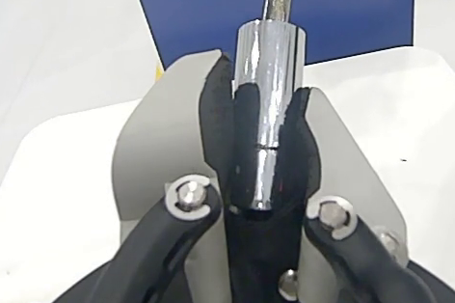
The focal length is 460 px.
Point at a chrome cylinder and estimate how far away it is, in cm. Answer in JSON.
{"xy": [267, 46], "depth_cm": 12.4}
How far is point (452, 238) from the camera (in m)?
0.411
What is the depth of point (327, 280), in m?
0.086
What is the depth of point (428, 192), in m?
0.457
